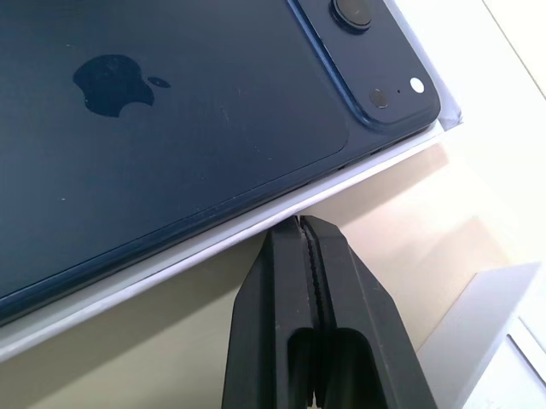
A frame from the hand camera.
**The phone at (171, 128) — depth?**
8.1 centimeters

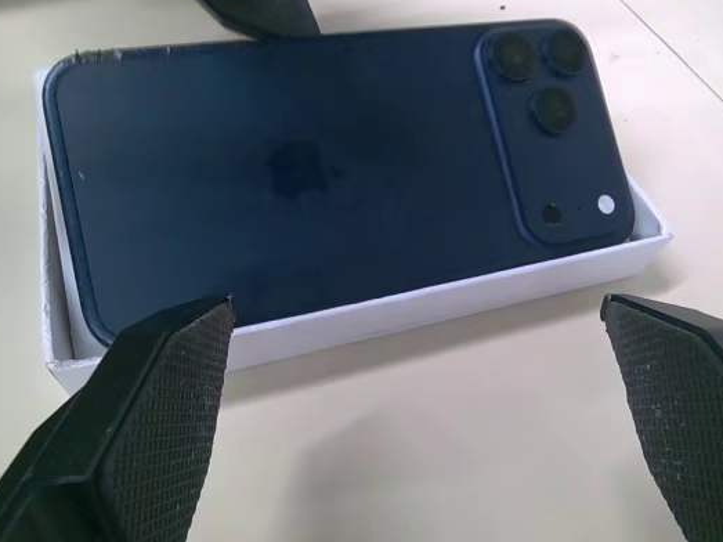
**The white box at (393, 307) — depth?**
13.8 centimeters

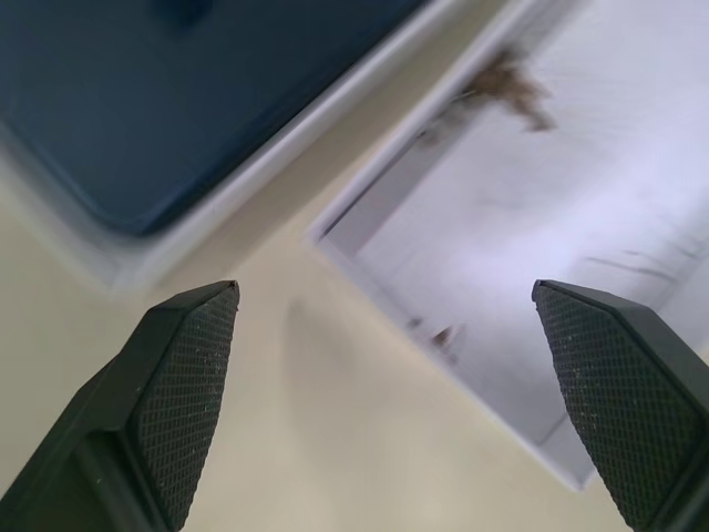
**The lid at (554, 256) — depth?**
15.7 centimeters

